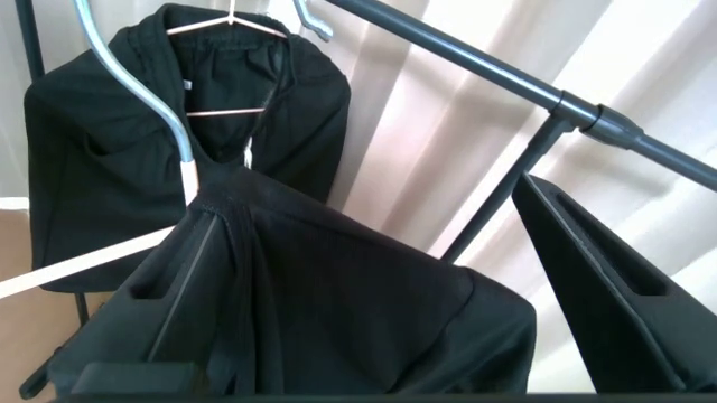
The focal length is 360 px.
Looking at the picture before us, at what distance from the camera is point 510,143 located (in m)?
0.62

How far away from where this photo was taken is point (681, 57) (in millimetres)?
499

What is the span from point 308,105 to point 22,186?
1.08 meters

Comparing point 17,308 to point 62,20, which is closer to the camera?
point 62,20

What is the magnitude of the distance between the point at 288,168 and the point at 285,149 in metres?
0.05

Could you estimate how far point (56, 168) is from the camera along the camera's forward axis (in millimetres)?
463

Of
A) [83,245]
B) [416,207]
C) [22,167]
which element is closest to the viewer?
[83,245]

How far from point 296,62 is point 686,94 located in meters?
0.58

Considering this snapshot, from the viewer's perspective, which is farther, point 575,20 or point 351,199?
point 351,199

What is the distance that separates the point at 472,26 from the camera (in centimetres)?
55.1

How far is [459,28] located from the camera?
559 millimetres

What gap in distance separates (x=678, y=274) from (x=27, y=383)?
1.55 m

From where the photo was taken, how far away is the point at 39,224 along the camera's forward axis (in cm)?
52.4

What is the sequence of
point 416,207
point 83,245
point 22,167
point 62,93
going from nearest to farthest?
point 62,93
point 83,245
point 416,207
point 22,167

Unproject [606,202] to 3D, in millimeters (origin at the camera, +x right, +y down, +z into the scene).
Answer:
(469, 4, 673)

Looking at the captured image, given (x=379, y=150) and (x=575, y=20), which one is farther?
(x=379, y=150)

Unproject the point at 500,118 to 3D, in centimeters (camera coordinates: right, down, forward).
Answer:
(24.4, -13.9, 61.2)

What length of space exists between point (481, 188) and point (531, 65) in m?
0.23

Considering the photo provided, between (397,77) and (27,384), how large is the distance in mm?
1197

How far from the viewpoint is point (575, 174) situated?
66.1 cm

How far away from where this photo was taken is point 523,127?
600mm

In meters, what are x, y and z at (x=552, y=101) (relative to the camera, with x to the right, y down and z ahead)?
(0.218, -0.109, 0.399)

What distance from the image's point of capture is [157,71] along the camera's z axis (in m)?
0.46
